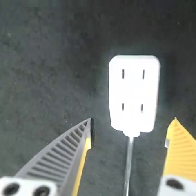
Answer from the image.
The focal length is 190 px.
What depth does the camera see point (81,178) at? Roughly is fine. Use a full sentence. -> The range from the camera to point (81,178) is 173mm.
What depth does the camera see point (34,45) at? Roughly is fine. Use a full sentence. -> The range from the camera to point (34,45) is 135mm.
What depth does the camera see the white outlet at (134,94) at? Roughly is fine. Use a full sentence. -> The range from the camera to the white outlet at (134,94) is 111mm.
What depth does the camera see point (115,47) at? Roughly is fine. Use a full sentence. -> The range from the camera to point (115,47) is 125mm.
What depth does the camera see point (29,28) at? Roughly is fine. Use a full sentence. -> The range from the camera to point (29,28) is 131mm.
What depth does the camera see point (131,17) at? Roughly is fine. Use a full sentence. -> The range from the camera to point (131,17) is 117mm.
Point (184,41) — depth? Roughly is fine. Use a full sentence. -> Point (184,41) lies at roughly 117mm from the camera.
